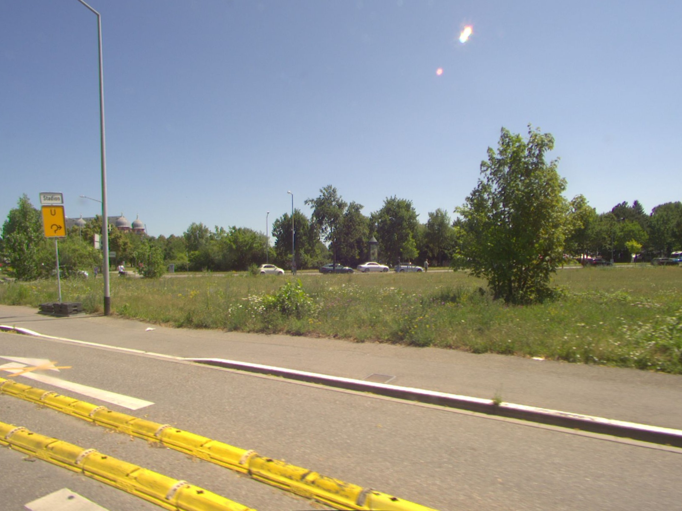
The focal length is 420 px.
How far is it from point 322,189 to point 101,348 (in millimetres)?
45539

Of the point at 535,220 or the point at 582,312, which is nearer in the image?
the point at 582,312

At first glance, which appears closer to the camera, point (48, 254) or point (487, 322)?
point (487, 322)

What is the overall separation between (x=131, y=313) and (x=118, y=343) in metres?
3.46

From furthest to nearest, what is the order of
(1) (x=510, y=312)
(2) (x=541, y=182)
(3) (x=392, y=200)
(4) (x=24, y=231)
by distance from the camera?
(3) (x=392, y=200) → (4) (x=24, y=231) → (2) (x=541, y=182) → (1) (x=510, y=312)

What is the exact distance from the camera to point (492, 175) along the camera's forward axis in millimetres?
12838

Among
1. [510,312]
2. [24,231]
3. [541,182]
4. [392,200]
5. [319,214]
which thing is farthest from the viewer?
[392,200]

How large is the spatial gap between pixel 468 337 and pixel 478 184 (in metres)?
7.13

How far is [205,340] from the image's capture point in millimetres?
8271

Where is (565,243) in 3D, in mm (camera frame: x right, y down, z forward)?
(7380, -381, 13766)

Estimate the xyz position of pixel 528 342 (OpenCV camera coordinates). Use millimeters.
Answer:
(2978, 1325, 6632)

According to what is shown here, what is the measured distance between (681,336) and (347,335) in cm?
513

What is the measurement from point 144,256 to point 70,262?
620 cm

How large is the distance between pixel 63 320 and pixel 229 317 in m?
4.93

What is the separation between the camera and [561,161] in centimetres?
1275

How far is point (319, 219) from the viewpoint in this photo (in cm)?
5299

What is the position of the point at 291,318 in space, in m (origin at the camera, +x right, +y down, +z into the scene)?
(-1.06, 1.30, 8.97)

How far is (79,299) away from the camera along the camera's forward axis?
12990 millimetres

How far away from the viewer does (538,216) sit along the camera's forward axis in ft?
40.1

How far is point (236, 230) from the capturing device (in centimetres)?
7322

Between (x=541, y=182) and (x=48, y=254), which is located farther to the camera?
(x=48, y=254)

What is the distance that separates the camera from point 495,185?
13.3 m

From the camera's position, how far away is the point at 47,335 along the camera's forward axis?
366 inches
